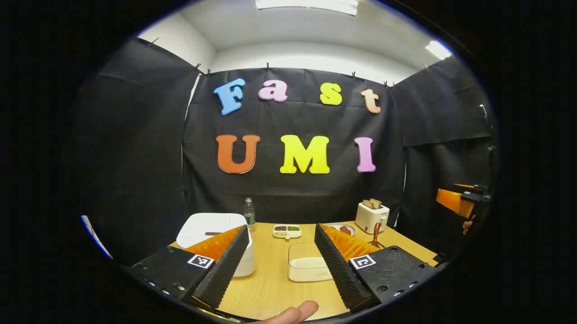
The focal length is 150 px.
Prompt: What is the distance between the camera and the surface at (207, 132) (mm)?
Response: 872

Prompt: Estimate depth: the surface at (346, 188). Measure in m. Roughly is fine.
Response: 0.90

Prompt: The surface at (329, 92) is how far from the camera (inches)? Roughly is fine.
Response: 36

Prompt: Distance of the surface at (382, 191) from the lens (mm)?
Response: 824

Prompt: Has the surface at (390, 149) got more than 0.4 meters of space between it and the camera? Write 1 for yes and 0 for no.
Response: 1

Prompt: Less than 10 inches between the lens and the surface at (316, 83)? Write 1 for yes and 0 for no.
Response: 0

